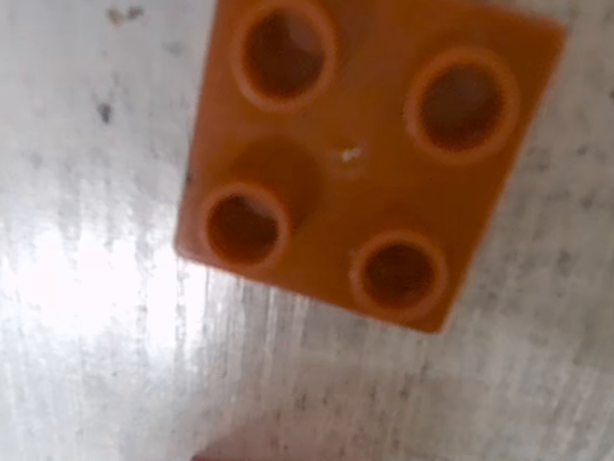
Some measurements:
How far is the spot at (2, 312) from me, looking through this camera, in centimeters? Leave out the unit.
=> 9.9
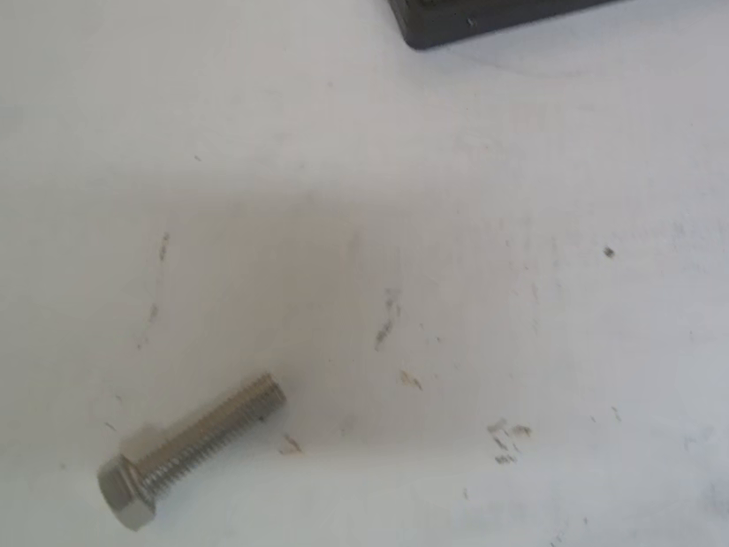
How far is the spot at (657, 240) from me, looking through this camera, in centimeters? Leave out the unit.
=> 25.3
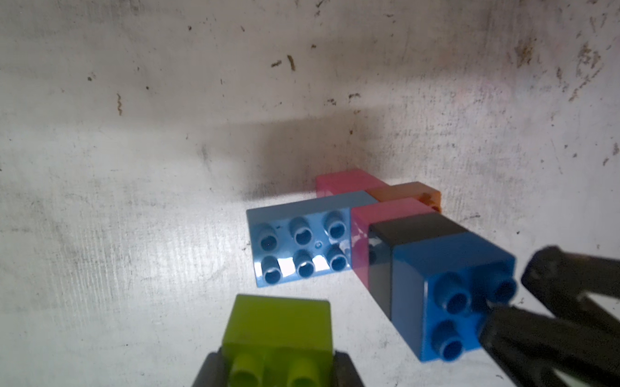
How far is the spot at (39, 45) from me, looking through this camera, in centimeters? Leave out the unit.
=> 14.0
